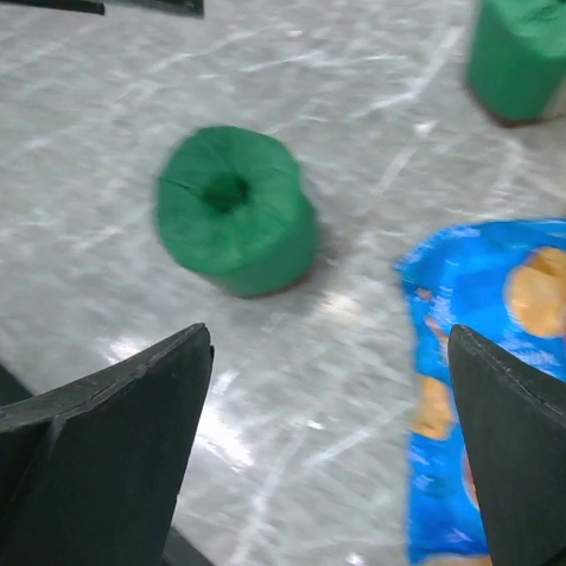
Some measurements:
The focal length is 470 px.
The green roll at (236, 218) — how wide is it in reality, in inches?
5.1 inches
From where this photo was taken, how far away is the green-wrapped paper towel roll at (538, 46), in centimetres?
34.4 centimetres
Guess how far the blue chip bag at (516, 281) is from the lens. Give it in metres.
0.368 metres
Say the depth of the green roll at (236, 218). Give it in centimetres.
32.0 centimetres
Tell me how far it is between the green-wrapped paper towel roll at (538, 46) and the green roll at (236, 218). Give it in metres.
0.256 metres
